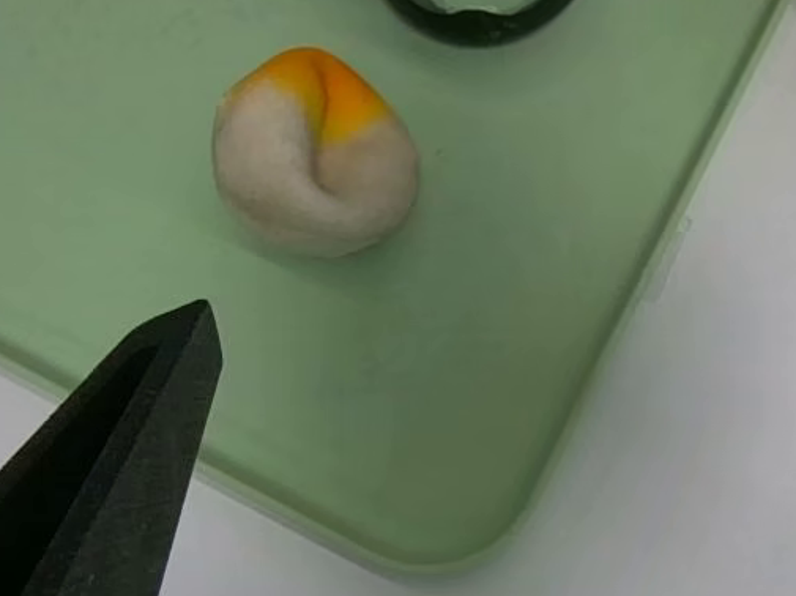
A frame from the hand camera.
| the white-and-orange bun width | 5.9cm |
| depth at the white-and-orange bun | 29.5cm |
